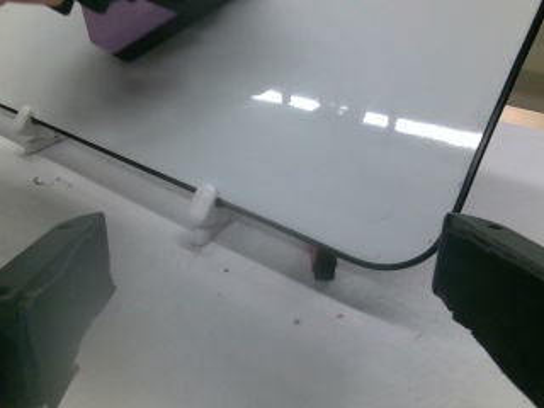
nearer to lens (the eraser located at (133, 21) / the point at (72, 226)) ... The point at (72, 226).
the point at (351, 269) z-depth ... 20.6 centimetres.
the point at (315, 381) distance from viewpoint ... 15.8 centimetres.
3D dist the eraser located at (133, 21) to the board located at (318, 94) ... 11.4 centimetres.
